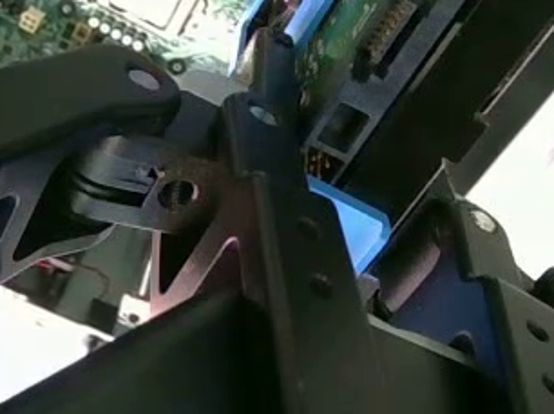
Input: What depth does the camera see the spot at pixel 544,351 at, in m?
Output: About 0.093 m.
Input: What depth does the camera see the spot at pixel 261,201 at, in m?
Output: About 0.092 m.
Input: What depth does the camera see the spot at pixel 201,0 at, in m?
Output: About 0.417 m.
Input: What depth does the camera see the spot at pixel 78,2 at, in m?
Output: About 0.424 m.
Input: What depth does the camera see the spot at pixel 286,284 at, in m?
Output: About 0.081 m.
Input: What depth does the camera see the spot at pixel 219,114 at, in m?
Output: About 0.120 m.
